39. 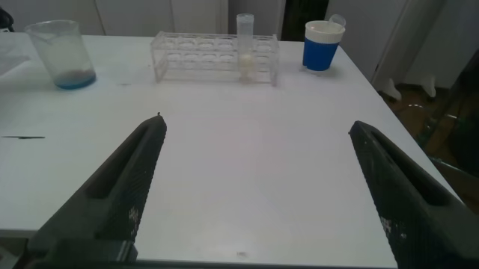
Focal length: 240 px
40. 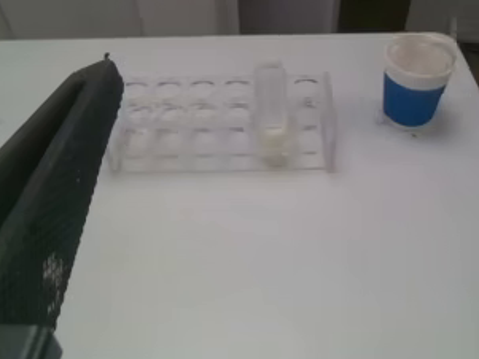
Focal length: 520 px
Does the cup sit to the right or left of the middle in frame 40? Right.
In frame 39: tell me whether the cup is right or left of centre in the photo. Left.
